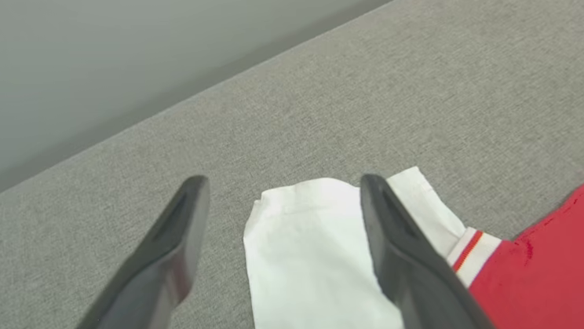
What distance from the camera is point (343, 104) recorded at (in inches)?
11.42

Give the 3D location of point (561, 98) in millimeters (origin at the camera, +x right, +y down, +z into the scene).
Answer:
(192, -47, 279)

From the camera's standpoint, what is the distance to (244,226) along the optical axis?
0.789 ft

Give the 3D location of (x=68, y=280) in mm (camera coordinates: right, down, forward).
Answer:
(-139, 73, 229)

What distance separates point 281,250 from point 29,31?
363 mm

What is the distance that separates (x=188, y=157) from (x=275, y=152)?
6.3 cm

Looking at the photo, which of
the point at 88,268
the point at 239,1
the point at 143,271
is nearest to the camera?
the point at 143,271

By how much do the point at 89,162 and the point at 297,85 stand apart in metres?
0.172

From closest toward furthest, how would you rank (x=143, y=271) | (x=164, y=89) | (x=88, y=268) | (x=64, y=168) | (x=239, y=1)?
(x=143, y=271) → (x=88, y=268) → (x=64, y=168) → (x=239, y=1) → (x=164, y=89)

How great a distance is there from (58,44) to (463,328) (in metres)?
0.474

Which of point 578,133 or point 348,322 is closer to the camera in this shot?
point 348,322

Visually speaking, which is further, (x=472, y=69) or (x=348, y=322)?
(x=472, y=69)

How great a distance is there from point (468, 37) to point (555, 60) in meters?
0.066

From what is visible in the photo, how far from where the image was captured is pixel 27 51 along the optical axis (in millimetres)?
394

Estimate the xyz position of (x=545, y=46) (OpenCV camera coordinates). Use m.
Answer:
(0.201, -0.093, 0.308)

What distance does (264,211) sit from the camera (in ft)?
0.779

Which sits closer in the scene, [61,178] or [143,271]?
[143,271]

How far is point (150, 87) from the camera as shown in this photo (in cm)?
51.1

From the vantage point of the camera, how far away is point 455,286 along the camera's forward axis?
2.82 inches

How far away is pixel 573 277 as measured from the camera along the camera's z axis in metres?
0.217

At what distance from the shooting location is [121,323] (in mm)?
65

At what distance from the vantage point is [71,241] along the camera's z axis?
9.60 inches

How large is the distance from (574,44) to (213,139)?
11.55 inches
